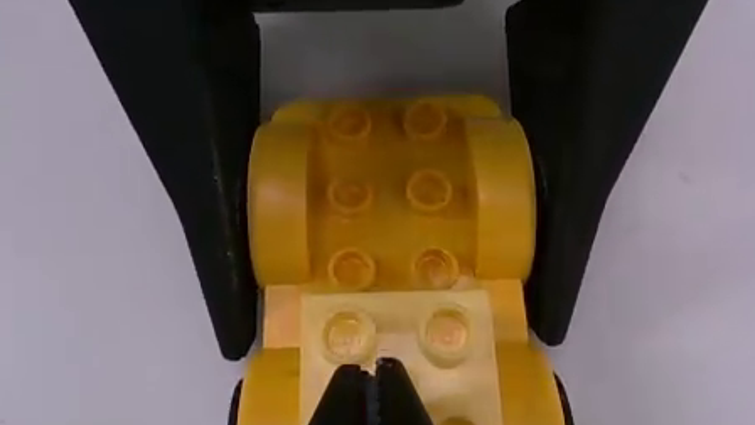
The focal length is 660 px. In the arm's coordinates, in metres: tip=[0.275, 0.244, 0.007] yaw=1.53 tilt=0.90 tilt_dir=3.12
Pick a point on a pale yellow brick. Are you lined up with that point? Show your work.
Pale yellow brick: at (481, 336)
Going straight down, the gripper lands at: (374, 422)
Error right in the image ≈ 0.020 m
Error up in the image ≈ 0.012 m
Image right, in the arm's axes = (cos(yaw), sin(yaw)) = (cos(1.53), sin(1.53)) = (0.041, 0.999)
Image up, in the arm's axes = (-sin(yaw), cos(yaw)) = (-0.999, 0.041)
Move = error right * image right + error up * image up = 0.020 * (0.041, 0.999) + 0.012 * (-0.999, 0.041) = (-0.011, 0.020) m
Goal = tip + move = (0.275, 0.244) + (-0.011, 0.020) = (0.264, 0.264) m
Length of the move = sqrt((-0.011)^2 + 0.020^2) = 0.023 m
Lined up (within 0.02 m)? 0.023 >= 0.02, so no
